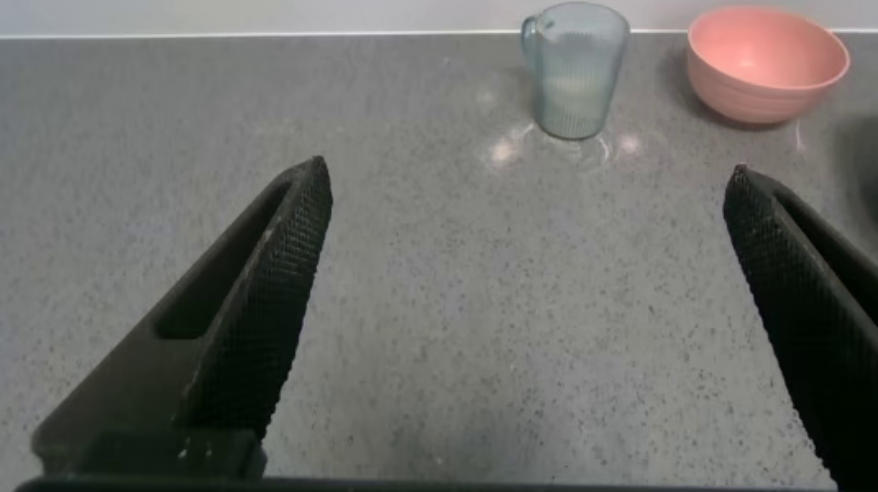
Q: How wide does the cup measure? (Unit: m) Roughly is fine. Digits only.
A: 0.09
Q: From this vantage point, how far off is the cup? (Unit: m) Roughly is fine. Digits only.
A: 0.46
Q: How much length does the cup have? (Unit: m) Roughly is fine. Digits only.
A: 0.13
Q: Could you estimate how far the bowl is from the camera? (Unit: m) Roughly is fine. Digits only.
A: 0.56
